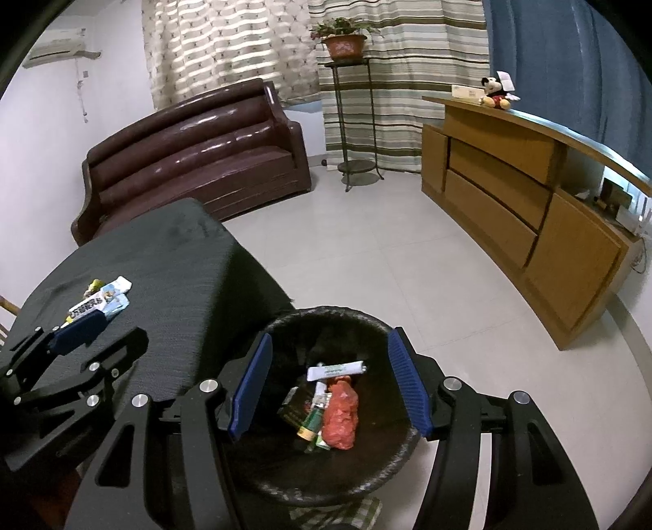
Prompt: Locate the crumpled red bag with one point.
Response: (341, 420)

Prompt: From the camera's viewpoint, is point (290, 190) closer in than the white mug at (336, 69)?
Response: I can't answer that: there isn't a white mug in the photo.

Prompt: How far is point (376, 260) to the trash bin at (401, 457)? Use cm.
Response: I get 99.1cm.

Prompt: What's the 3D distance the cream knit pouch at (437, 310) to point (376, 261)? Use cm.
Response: There isn't a cream knit pouch in this view.

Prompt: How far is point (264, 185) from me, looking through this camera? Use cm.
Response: About 159.2cm.

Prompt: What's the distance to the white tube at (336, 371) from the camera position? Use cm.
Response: The white tube at (336, 371) sits about 33.6cm away.

